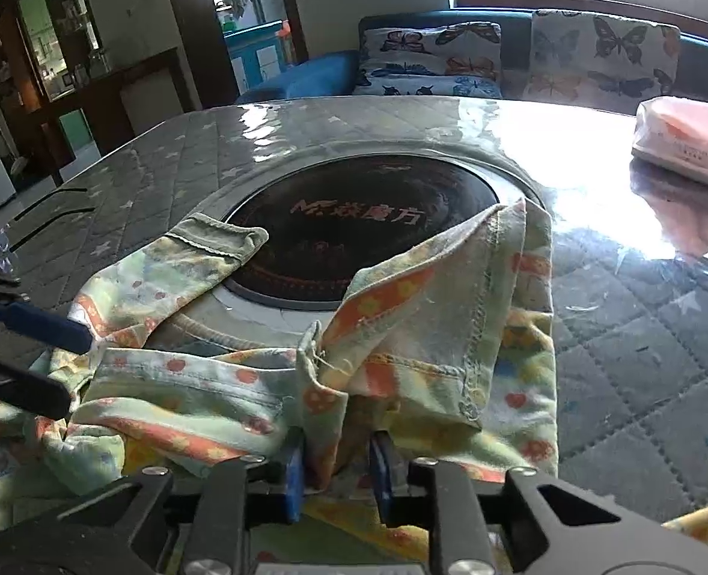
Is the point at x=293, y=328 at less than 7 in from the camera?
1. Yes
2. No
2
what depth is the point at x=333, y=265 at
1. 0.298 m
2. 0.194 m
1
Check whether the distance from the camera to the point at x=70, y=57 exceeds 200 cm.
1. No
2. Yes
2
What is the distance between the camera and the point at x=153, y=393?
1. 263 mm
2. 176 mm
2
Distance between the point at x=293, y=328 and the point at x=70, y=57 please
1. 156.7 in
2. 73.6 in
1
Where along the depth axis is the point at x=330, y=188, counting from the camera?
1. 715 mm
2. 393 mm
2
